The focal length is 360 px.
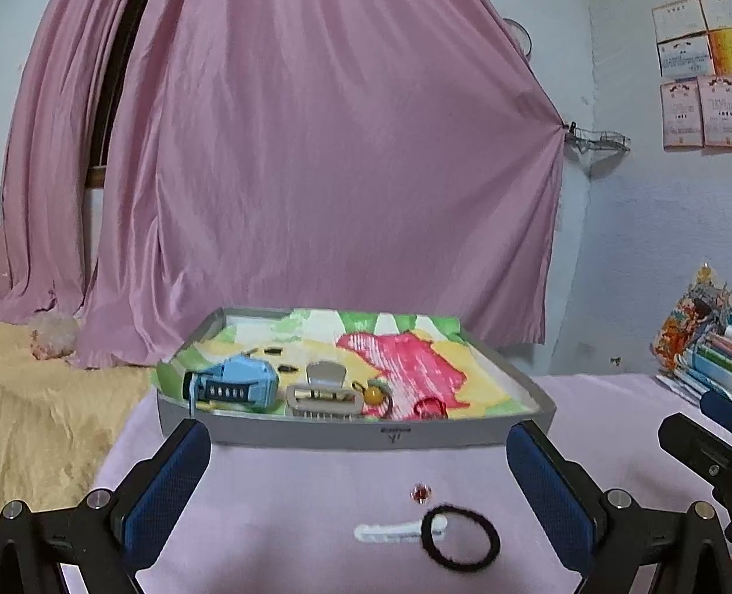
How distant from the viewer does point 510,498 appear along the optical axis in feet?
0.71

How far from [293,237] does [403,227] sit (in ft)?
1.12

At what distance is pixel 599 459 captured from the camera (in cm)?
26.7

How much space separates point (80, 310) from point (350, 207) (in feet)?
3.41

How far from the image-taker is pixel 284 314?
1.539ft

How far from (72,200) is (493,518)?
147.2 cm

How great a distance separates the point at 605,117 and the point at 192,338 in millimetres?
1691

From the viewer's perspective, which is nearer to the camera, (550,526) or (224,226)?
(550,526)

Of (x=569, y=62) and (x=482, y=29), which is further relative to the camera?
(x=569, y=62)

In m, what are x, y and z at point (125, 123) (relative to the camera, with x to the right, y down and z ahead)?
(-0.717, -0.543, 0.810)

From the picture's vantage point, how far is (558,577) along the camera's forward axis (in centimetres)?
14.3

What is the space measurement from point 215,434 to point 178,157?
0.92 m

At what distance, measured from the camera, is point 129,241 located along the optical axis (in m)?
0.86

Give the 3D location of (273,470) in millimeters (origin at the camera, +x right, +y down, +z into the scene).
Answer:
(-64, 119, 221)

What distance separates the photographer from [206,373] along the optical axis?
0.24 meters

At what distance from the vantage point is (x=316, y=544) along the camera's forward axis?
0.543 feet

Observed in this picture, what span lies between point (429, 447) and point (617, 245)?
52.48 inches

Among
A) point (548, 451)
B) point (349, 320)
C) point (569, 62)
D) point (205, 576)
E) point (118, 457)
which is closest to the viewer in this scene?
point (548, 451)

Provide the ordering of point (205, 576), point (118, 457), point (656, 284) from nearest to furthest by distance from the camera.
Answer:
point (205, 576), point (118, 457), point (656, 284)

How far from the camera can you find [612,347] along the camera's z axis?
3.728 feet

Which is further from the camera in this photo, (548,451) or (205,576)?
(205,576)

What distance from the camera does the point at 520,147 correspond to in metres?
1.12

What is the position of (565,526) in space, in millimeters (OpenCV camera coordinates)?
(48, 53, 62)
